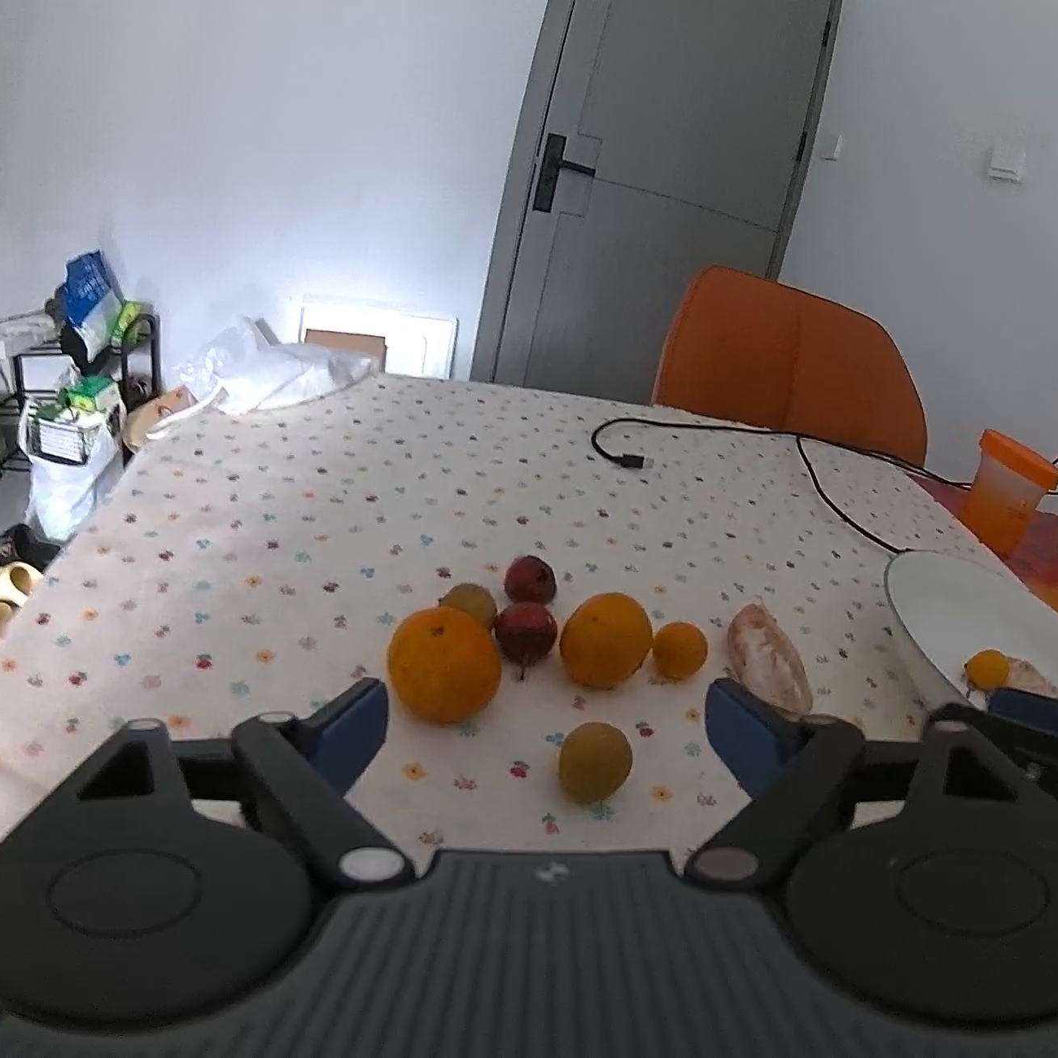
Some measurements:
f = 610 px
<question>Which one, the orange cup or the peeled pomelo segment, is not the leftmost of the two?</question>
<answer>The orange cup</answer>
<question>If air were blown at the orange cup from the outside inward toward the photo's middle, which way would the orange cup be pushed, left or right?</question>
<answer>Left</answer>
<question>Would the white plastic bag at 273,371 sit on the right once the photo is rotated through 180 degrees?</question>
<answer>Yes</answer>
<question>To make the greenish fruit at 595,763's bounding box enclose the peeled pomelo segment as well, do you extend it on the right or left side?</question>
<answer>Right</answer>
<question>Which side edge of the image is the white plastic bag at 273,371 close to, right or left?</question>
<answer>Left</answer>
